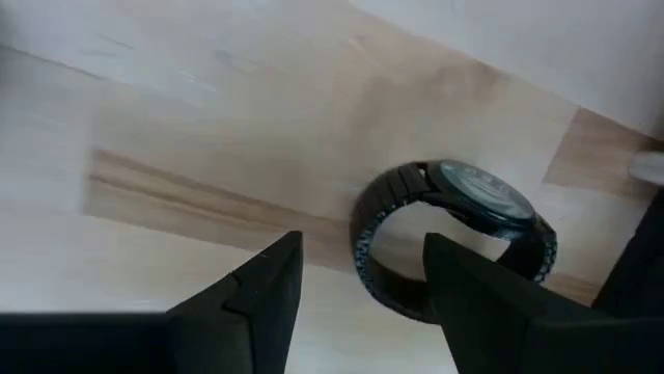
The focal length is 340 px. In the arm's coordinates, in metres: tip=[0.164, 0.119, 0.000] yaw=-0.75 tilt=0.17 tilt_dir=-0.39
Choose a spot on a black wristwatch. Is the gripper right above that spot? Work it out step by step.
Black wristwatch: pixel (455, 231)
Spot straight below the gripper: (365, 245)
Error right in the picture ≈ 0.042 m
Error up in the picture ≈ -0.006 m (measured in the arm's xy plane; from this camera angle, the point appears above the landing spot)
Picture right, in the arm's axes = (cos(yaw), sin(yaw)) = (cos(-0.75), sin(-0.75)) = (0.732, -0.682)
Picture up, in the arm's axes = (-sin(yaw), cos(yaw)) = (0.682, 0.732)
Move = error right × picture right + error up × picture up = 0.042 × (0.732, -0.682) + (-0.006) × (0.682, 0.732) = (0.027, -0.033) m
Goal = tip + move = (0.164, 0.119) + (0.027, -0.033) = (0.191, 0.086) m
Distance to move = √(0.027² + (-0.033)²) = 0.043 m
Lined up (within 0.02 m)? 0.043 ≥ 0.02, so no
